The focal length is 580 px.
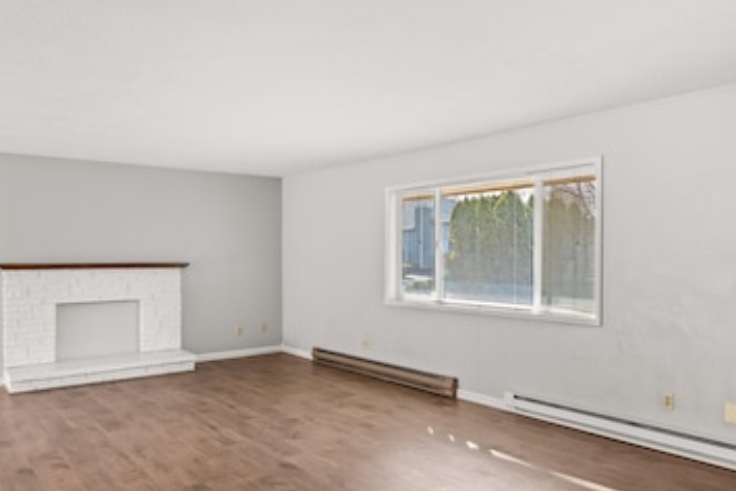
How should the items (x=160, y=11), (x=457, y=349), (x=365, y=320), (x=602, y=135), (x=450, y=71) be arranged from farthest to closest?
(x=365, y=320)
(x=457, y=349)
(x=602, y=135)
(x=450, y=71)
(x=160, y=11)

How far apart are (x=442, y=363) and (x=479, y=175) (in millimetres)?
1822

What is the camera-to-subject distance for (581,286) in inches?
174

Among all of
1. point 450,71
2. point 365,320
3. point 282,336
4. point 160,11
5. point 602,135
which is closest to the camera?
point 160,11

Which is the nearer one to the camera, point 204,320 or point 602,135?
point 602,135

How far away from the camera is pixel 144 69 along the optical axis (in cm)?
331

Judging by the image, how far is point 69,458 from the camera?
3.80 meters

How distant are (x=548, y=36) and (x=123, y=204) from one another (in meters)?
5.39

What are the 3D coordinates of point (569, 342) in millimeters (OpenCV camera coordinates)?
(1565, 756, 4396)

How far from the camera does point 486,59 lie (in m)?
3.08

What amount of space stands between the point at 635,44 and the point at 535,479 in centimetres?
247

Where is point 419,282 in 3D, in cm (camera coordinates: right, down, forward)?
(56, 40, 605)

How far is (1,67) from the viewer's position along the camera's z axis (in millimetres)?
3283

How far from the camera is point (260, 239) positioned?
25.3 feet

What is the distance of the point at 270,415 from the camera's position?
477 centimetres

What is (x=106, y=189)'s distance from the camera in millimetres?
6574

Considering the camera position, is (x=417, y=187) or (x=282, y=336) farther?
(x=282, y=336)

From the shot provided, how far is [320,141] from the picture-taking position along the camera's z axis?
5358mm

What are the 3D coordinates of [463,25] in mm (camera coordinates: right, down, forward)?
(439, -996, 2621)

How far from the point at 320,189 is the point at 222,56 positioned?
4.12 m

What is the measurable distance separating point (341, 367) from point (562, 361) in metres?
2.85

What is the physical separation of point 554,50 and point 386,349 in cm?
392

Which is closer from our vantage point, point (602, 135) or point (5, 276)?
point (602, 135)
